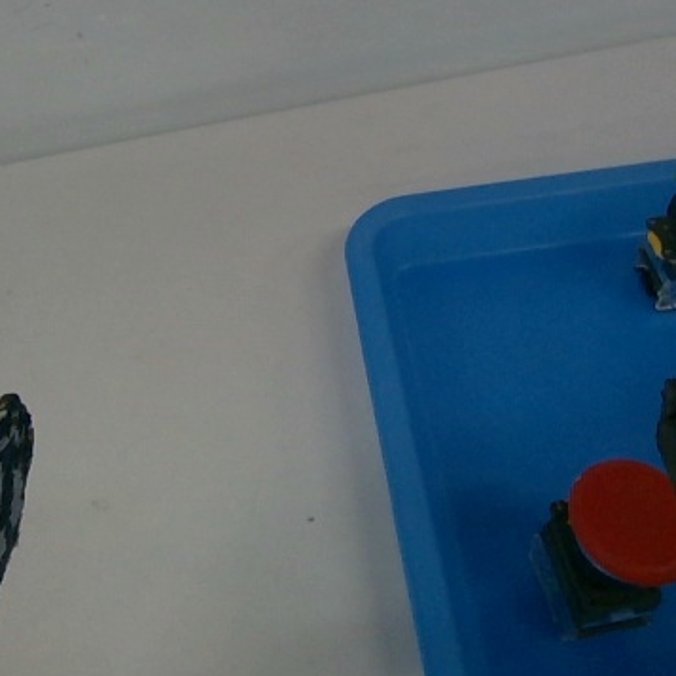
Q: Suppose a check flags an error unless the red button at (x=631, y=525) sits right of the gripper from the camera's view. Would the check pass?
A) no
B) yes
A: B) yes
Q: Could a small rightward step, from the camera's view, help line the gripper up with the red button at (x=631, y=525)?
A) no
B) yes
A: B) yes
